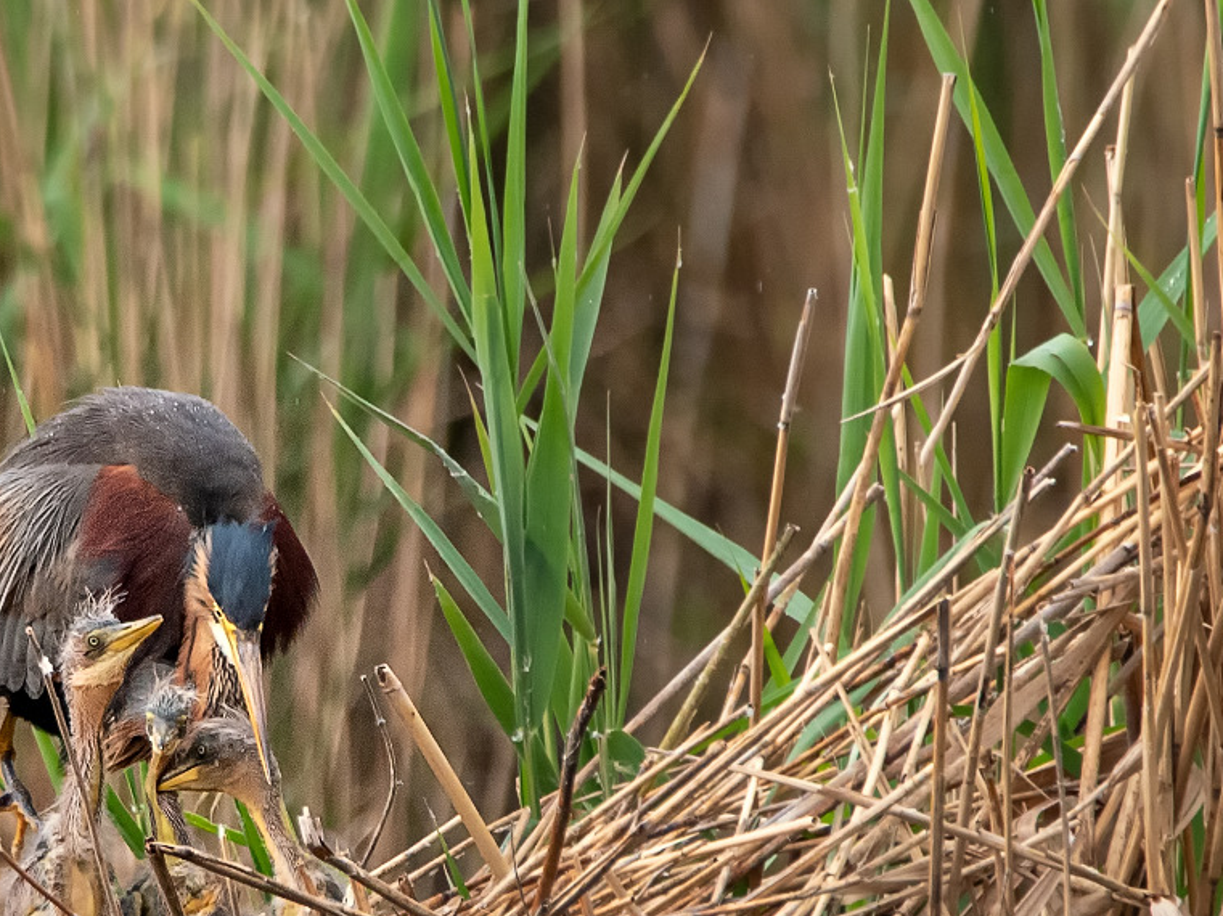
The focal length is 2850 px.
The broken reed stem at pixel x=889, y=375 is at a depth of 1.87 m.
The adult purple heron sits 2.38 m from the camera.
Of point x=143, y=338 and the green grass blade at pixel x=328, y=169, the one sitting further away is point x=143, y=338.
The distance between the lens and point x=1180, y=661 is 1.63 m.
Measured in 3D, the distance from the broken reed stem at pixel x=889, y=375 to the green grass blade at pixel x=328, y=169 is 0.43 m.
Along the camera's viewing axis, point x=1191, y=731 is 1.63 m out.
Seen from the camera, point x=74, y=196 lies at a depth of 2.72 m.
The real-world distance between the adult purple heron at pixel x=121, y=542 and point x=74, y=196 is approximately 0.48 m.
